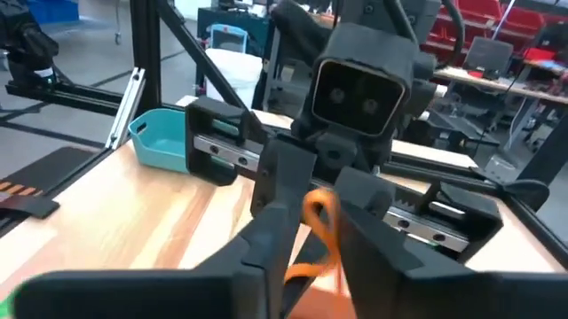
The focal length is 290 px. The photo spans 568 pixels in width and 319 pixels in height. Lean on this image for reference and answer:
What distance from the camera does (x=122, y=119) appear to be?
485mm

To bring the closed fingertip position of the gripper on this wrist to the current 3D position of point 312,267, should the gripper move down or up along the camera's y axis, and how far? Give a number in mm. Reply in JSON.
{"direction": "down", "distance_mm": 25}

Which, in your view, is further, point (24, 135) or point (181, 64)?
point (181, 64)

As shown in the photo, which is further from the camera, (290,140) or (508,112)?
(508,112)

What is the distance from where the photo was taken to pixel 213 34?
2326 millimetres

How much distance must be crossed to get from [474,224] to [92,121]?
2464mm

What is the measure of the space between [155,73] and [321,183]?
46.5 centimetres

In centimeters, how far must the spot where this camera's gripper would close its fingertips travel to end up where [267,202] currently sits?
5.9

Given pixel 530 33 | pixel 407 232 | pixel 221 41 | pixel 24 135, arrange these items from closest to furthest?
pixel 407 232, pixel 24 135, pixel 221 41, pixel 530 33

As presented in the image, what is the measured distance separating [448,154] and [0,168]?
2036mm

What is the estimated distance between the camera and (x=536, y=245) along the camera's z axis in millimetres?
467

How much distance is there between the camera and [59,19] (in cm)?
325.4

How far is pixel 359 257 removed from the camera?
0.265ft

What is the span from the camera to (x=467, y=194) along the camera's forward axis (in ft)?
0.487

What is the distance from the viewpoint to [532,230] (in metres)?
0.493

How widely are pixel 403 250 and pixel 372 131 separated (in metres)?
0.106

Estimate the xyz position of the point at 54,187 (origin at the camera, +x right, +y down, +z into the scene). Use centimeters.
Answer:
(-29.7, 3.5, 36.8)

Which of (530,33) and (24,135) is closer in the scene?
(24,135)

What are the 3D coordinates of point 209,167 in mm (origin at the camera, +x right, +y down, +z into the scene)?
(-53, 5, 203)

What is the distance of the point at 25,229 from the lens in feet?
1.015

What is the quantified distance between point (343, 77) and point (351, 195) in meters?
0.061

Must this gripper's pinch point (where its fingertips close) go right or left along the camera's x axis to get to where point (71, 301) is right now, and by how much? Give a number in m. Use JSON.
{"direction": "left", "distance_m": 0.037}

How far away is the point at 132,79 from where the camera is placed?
501mm

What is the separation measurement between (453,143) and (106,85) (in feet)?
9.478

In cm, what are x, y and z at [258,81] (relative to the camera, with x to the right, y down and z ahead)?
(-22.7, -68.5, 248.0)

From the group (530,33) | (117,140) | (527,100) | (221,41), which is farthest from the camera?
(530,33)

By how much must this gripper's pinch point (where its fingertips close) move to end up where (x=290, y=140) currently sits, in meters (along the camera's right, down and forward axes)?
(-0.007, -0.030, 0.062)
